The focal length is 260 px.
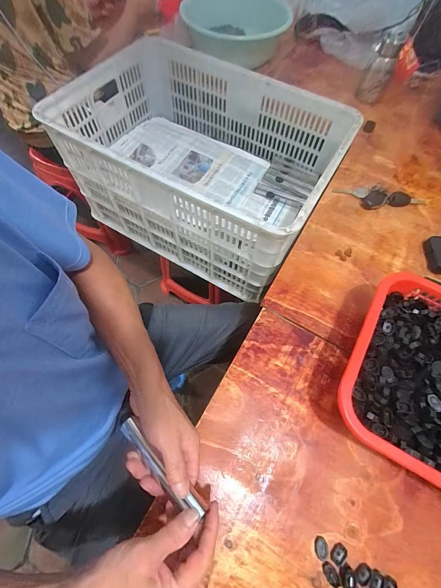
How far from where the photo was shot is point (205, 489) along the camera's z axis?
349 mm

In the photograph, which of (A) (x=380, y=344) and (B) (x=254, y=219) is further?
(B) (x=254, y=219)

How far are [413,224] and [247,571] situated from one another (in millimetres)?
634

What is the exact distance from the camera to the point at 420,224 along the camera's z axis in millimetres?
536

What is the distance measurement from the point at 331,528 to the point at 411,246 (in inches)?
19.27

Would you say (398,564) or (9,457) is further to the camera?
(398,564)

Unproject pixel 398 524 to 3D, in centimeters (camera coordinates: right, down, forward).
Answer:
(23.2, 30.0, 34.4)

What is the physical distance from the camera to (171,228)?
620 mm

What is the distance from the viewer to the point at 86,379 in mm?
322

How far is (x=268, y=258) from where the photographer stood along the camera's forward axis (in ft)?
1.733

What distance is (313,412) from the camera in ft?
1.296

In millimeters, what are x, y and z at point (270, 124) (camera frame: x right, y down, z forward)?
(132, -449, 700)

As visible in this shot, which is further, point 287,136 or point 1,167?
point 287,136

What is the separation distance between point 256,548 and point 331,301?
368 millimetres

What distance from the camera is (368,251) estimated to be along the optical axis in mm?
509

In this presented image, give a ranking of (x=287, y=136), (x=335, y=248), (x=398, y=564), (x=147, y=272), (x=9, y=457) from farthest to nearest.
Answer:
1. (x=147, y=272)
2. (x=287, y=136)
3. (x=335, y=248)
4. (x=398, y=564)
5. (x=9, y=457)

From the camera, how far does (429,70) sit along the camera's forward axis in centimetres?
67.5

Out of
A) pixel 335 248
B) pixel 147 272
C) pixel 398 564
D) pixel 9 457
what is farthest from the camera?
pixel 147 272

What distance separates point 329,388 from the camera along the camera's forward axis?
1.346 ft

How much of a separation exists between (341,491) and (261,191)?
25.61 inches

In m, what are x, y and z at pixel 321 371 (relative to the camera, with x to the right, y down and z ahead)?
(0.161, 0.123, 0.421)

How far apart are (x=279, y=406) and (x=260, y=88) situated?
71.6 centimetres

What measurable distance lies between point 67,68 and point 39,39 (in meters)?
0.064
